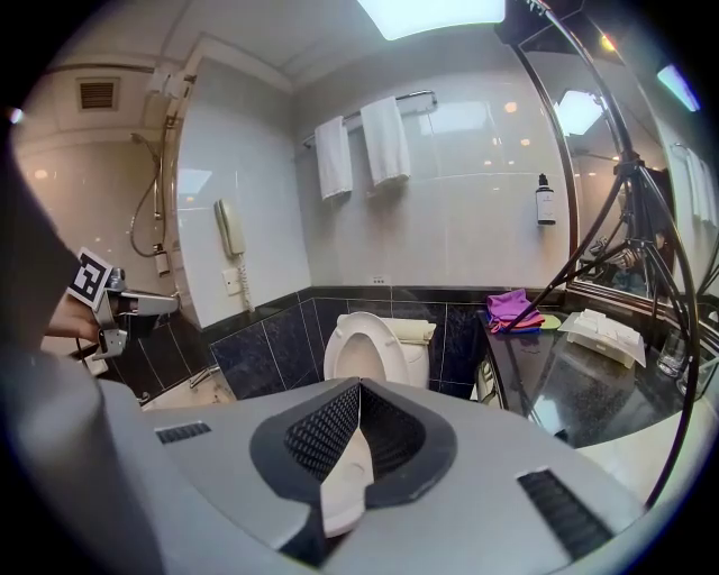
Query: distance camera pixel (230, 215)
Give it in millimeters. A rough figure will do.
Result: Pixel (230, 215) has a depth from the camera of 466 mm.
Query: Could you check which is nearer to the camera, pixel (452, 341) or pixel (476, 279)?
Result: When pixel (452, 341) and pixel (476, 279) are compared by distance to the camera, the closer is pixel (476, 279).
Query: Depth to pixel (488, 185), please. Give it in millimeters. A rough figure will do.
Result: The camera's distance to pixel (488, 185) comes out to 440 mm.
Query: Tell me the distance from the viewpoint to pixel (245, 200). Give it in millimeters. A rough figure will do.
Result: Relative to the camera, pixel (245, 200) sits at a depth of 560 mm.
Query: Pixel (297, 346) farther than pixel (212, 234) by (millimeters)? A rough figure will do.
Result: Relative to the camera, pixel (297, 346) is deeper than pixel (212, 234) by 375 mm.
